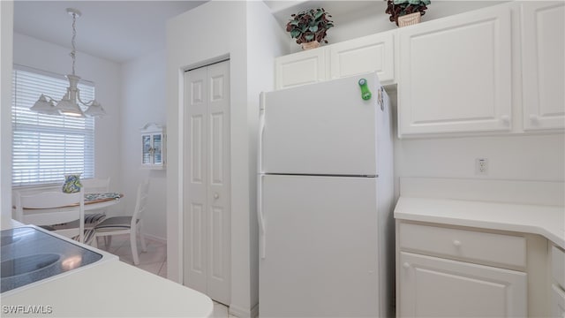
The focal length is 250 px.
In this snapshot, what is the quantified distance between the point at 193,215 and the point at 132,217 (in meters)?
1.19

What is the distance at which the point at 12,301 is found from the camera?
0.54 m

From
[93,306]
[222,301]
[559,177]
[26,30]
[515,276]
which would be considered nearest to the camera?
[93,306]

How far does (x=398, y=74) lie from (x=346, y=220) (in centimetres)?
105

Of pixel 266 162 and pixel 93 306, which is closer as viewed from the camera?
pixel 93 306

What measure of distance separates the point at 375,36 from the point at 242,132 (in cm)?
118

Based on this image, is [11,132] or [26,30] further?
[26,30]

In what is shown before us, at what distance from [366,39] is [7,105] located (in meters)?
2.34

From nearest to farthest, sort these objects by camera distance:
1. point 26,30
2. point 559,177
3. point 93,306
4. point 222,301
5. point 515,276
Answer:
point 93,306 < point 515,276 < point 559,177 < point 222,301 < point 26,30

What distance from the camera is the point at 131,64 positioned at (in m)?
4.01

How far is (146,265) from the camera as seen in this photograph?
2.84m

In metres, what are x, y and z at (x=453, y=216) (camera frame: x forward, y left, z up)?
(1.33, -0.89, -0.30)

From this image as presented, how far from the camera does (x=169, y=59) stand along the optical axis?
2320 mm

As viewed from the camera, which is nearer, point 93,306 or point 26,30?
point 93,306

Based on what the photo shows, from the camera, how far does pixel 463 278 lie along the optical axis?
1.28 meters

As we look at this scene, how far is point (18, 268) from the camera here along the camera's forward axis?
72 centimetres

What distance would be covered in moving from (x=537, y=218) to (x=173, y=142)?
2.52m

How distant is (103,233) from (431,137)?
3.33 m

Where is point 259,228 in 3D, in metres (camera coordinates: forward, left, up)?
(1.67, 0.15, -0.46)

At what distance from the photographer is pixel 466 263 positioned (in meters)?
1.28

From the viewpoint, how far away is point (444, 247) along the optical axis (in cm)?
133

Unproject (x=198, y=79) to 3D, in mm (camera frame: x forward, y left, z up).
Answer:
(2223, 741, 702)

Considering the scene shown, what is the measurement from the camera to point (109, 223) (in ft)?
9.50
